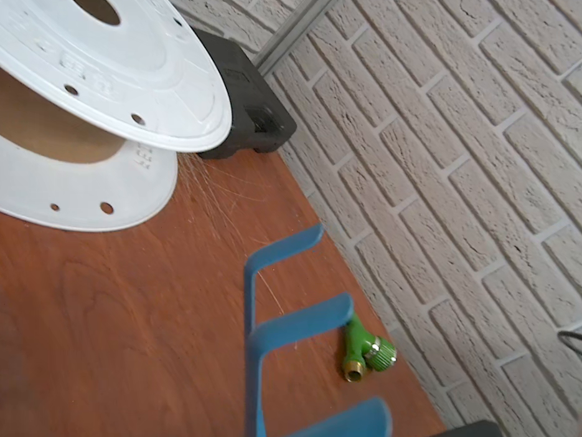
> Q: distance between the green nozzle near (x=365, y=353) and the bench near (x=25, y=382)?
~39.5 cm
> Give the depth of the green nozzle near (x=365, y=353) relative to the camera.
~53.5 cm
> how far is it pixel (x=286, y=35) to pixel (x=217, y=225)
~46.9 cm
> If you measured straight from pixel (x=458, y=247) to pixel (x=60, y=67) with a ruler, what would you get?
~58.8 cm
> Camera distance of the bench near (x=25, y=382)?
~23.3 cm
